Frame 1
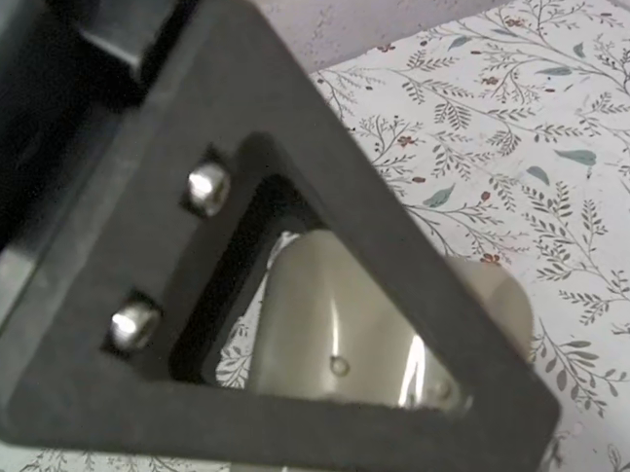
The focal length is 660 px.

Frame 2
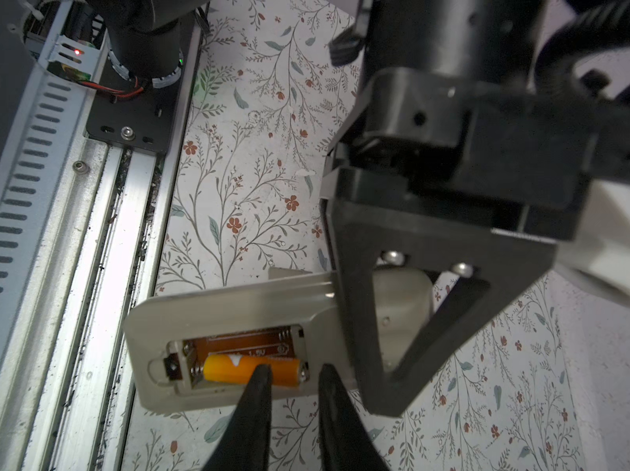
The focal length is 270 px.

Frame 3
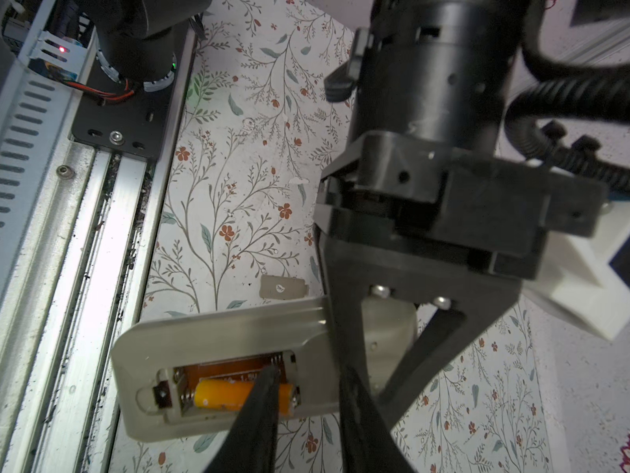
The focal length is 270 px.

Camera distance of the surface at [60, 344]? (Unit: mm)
207
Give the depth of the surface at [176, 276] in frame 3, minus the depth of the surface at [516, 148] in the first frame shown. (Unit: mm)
-250
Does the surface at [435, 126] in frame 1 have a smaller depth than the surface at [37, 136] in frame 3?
Nope.
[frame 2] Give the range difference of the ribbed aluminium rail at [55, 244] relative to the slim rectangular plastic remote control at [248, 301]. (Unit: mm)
106
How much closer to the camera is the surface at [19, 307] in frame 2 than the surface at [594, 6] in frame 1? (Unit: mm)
479
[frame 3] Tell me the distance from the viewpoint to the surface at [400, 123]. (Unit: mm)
89
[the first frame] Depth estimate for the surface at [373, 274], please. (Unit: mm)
101
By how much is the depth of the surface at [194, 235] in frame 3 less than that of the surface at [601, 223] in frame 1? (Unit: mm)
169
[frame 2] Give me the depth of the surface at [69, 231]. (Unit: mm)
214
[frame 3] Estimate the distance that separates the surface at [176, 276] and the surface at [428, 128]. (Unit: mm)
254
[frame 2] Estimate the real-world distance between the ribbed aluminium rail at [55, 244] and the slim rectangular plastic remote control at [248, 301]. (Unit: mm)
221
